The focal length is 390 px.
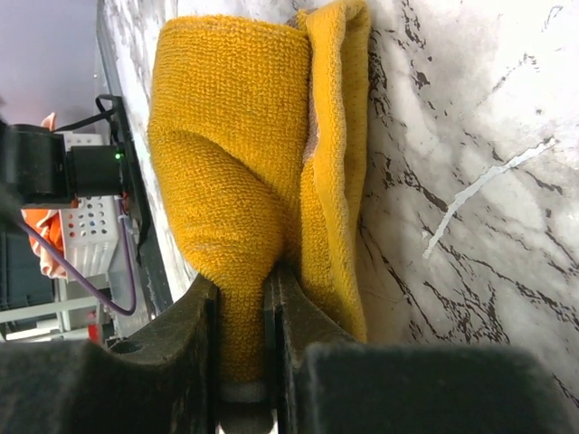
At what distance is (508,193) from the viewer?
8.9 cm

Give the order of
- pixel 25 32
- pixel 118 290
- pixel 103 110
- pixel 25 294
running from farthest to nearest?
pixel 25 294 → pixel 118 290 → pixel 25 32 → pixel 103 110

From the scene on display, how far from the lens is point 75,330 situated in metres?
2.126

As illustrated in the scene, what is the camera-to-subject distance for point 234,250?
11.7 centimetres

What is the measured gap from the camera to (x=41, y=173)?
0.398m

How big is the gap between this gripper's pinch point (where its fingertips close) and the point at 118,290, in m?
0.668

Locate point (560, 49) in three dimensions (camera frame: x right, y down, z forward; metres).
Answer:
(0.052, -0.032, 0.077)

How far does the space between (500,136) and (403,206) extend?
33 millimetres

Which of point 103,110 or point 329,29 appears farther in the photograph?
point 103,110

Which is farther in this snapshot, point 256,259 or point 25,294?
point 25,294

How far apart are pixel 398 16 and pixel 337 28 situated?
0.061 feet

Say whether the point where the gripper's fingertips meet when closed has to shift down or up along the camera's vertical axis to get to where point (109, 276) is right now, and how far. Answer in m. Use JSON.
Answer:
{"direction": "down", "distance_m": 0.113}

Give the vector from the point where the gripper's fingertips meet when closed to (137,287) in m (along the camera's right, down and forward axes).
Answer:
(-0.190, 0.076, 0.365)

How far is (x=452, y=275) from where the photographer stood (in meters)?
0.103

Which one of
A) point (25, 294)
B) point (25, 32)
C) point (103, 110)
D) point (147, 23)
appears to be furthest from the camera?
point (25, 294)

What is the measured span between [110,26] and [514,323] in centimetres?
57.4

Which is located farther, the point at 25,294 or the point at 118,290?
the point at 25,294

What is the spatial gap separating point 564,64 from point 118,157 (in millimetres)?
458

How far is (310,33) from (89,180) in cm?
40.4

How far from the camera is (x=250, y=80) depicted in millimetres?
114

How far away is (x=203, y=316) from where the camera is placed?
9.0cm

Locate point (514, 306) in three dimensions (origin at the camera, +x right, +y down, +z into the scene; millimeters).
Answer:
(50, 20, 90)

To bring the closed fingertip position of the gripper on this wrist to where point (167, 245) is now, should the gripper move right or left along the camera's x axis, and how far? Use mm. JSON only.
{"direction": "left", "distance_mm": 98}

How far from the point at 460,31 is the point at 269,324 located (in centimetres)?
8.1

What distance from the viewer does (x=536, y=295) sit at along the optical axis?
0.282 ft

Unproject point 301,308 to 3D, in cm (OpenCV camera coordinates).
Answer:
(0.3, 2.2, 9.5)

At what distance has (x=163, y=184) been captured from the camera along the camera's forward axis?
12.8 centimetres
